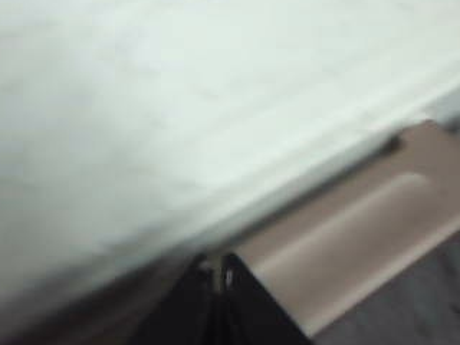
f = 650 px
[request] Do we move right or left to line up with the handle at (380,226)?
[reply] right
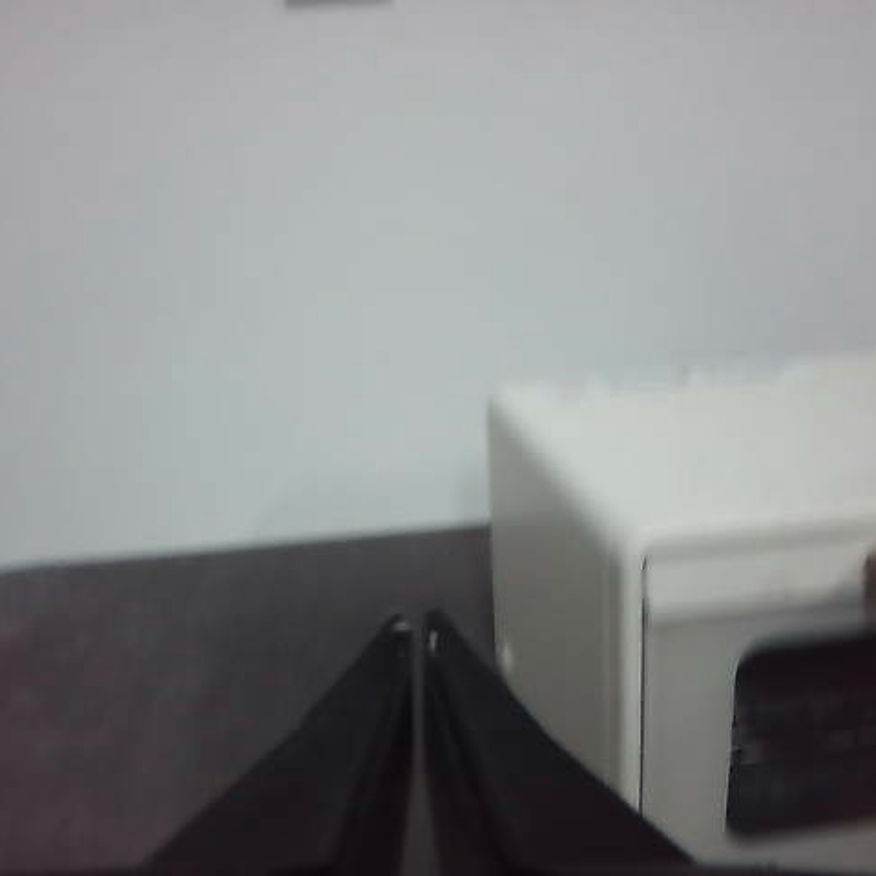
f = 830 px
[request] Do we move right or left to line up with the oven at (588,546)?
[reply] right
